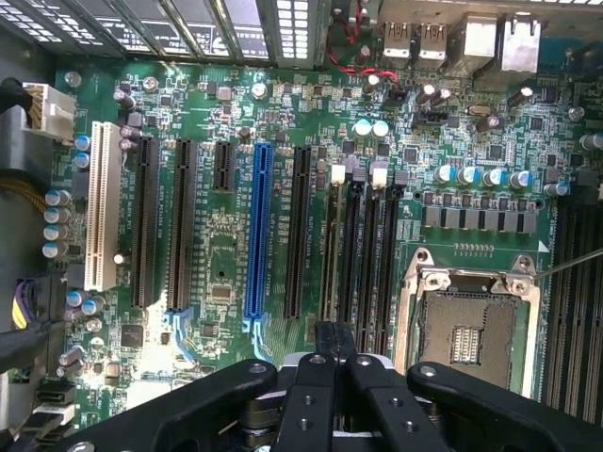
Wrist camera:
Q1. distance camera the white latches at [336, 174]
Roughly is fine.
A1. 179 mm.

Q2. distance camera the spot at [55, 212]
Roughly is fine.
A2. 189 mm.

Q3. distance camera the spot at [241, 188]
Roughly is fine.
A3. 197 mm.

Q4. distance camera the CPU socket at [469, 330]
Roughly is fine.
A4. 199 mm.

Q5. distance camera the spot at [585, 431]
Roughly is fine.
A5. 75 mm.

